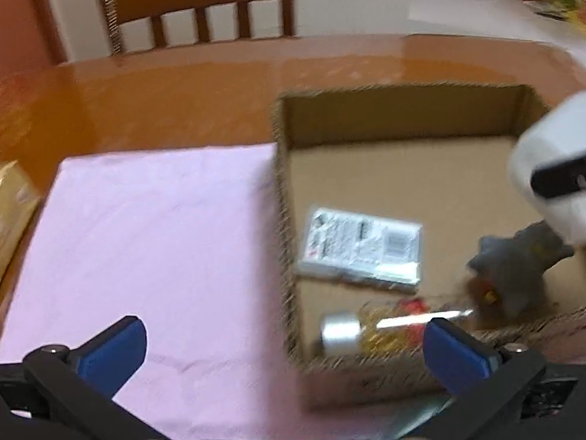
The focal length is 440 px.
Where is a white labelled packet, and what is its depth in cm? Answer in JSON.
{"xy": [361, 246], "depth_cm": 30.8}
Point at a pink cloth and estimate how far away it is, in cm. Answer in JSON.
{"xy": [172, 234], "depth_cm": 36.3}
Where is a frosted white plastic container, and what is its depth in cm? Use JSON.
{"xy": [567, 127], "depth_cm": 19.5}
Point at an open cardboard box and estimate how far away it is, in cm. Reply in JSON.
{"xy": [409, 98], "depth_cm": 38.2}
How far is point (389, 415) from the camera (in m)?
0.254
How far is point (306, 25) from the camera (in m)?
2.082
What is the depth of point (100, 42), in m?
2.056
